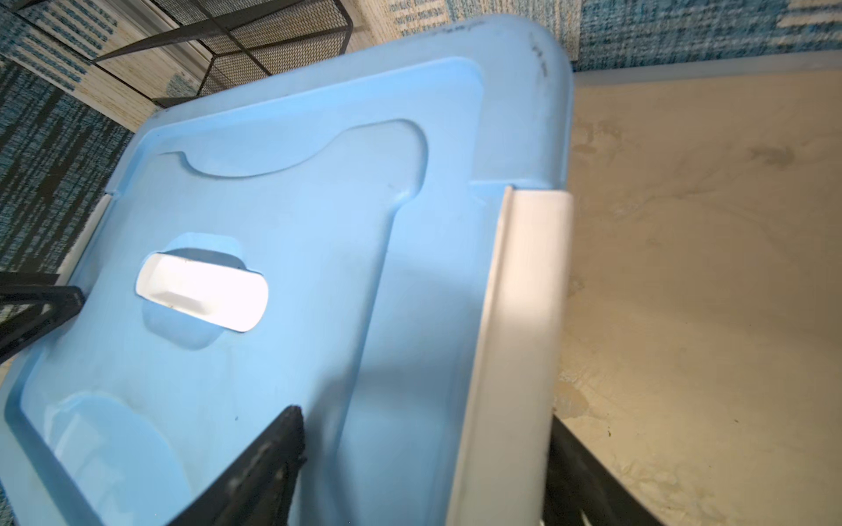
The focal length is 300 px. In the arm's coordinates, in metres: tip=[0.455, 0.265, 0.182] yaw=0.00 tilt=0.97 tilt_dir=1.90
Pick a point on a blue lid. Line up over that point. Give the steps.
Blue lid: pixel (331, 176)
Spot straight below the gripper: (413, 428)
Error right in the picture ≈ -0.031 m
Error up in the picture ≈ 0.091 m
Picture right, in the arm's axes = (cos(yaw), sin(yaw)) = (cos(0.00), sin(0.00)) = (1.000, 0.000)
Picture up, in the arm's axes = (-sin(yaw), cos(yaw)) = (0.000, 1.000)
Move = error right × picture right + error up × picture up = -0.031 × (1.000, 0.000) + 0.091 × (0.000, 1.000) = (-0.031, 0.091) m
New position = tip + move = (0.455, 0.265) + (-0.031, 0.091) = (0.424, 0.356) m
Length of the move = √((-0.031)² + 0.091²) = 0.096 m
Lined up before moving (within 0.02 m)? 0.096 ≥ 0.02, so no
